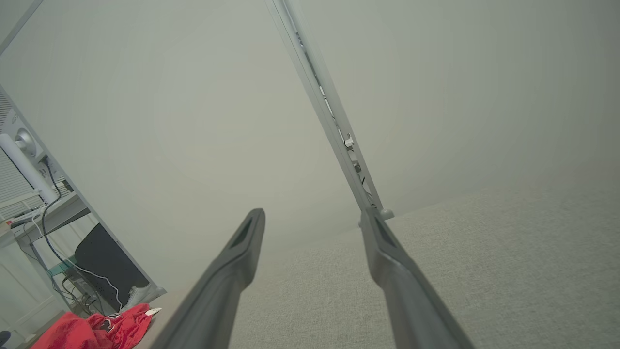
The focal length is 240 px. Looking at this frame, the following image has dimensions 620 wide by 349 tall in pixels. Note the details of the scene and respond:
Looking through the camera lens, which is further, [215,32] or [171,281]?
[171,281]

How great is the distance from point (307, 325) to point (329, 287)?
0.061 metres

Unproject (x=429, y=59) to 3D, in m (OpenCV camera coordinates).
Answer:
(0.286, -0.323, 0.562)

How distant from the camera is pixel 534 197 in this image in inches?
12.40

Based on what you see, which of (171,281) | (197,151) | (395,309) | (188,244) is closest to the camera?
(395,309)

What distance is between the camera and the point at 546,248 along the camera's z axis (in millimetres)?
237

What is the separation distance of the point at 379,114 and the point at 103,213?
1082 millimetres

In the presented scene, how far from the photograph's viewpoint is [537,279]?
213 mm

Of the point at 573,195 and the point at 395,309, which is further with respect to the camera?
the point at 573,195

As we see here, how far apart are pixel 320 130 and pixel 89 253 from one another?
1.467 meters

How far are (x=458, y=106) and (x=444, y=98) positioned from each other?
0.039 metres

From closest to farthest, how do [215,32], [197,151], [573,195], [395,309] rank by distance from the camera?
[395,309], [573,195], [215,32], [197,151]

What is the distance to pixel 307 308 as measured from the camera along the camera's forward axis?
31.3 centimetres

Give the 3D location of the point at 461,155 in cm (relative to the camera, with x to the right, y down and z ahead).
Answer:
(40.6, -10.4, 63.3)

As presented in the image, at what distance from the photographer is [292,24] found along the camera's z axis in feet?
1.937

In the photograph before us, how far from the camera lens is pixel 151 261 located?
3.229ft

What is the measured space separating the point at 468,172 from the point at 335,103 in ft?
1.342

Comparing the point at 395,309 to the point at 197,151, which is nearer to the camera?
the point at 395,309

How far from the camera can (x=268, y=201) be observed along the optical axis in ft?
2.561

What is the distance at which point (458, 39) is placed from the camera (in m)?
0.535

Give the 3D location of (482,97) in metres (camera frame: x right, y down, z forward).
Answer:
(0.419, -0.238, 0.570)

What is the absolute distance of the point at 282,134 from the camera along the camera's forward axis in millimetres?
691

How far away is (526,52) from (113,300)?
2064mm
